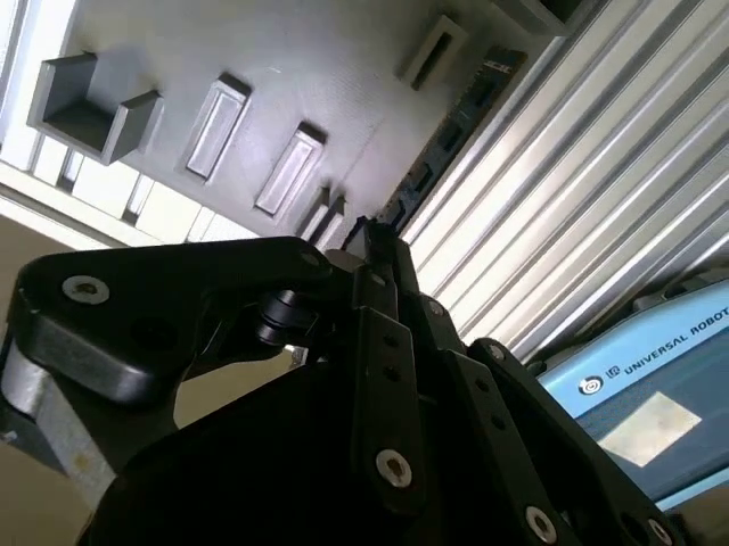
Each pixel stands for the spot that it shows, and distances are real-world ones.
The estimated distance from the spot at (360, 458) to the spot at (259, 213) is 22.5 cm.
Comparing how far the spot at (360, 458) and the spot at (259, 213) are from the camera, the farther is the spot at (259, 213).
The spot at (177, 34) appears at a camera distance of 22.6 cm.
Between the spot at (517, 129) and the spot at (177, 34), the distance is 19.2 cm.
